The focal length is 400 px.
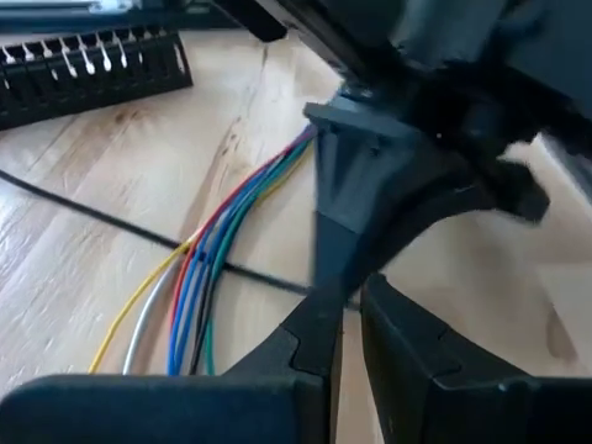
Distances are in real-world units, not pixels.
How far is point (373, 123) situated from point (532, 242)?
5.14 inches

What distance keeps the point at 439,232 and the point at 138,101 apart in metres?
0.277

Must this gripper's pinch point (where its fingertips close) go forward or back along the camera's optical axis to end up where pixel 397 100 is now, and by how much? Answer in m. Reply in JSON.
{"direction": "forward", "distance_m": 0.023}

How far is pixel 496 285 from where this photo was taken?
0.188 m

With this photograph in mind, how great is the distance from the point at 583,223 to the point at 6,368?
11.49 inches

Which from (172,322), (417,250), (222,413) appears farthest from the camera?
(417,250)

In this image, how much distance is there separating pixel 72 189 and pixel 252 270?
0.469ft

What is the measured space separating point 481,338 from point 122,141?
27.3 cm

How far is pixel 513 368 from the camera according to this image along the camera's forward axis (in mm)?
59

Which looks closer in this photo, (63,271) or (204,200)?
(63,271)

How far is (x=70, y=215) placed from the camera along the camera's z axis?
0.795 feet

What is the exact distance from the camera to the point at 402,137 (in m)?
0.128

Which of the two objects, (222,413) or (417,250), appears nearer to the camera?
(222,413)

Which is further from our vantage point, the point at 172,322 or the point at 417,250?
the point at 417,250

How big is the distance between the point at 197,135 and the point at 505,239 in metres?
0.223

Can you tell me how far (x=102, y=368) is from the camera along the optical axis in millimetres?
167

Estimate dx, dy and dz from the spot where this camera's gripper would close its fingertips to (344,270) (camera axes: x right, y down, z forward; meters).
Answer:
(0.005, -0.001, 0.047)

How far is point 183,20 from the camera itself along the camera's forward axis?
48.9 cm

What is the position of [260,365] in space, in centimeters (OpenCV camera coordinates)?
(-0.5, 2.2, 6.0)

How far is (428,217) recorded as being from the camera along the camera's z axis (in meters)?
0.163

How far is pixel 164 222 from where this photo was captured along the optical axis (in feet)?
0.766

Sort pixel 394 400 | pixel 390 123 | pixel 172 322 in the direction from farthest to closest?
pixel 172 322 → pixel 390 123 → pixel 394 400

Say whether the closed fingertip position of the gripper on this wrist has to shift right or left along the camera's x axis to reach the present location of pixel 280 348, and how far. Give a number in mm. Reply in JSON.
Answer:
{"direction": "left", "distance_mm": 17}

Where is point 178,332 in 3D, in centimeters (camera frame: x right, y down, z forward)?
(-5.2, 4.9, 17.7)

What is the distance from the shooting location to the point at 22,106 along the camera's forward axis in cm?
32.0

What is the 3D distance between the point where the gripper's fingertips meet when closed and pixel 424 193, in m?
0.065

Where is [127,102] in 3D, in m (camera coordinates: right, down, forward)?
(-0.145, -0.103, 0.350)
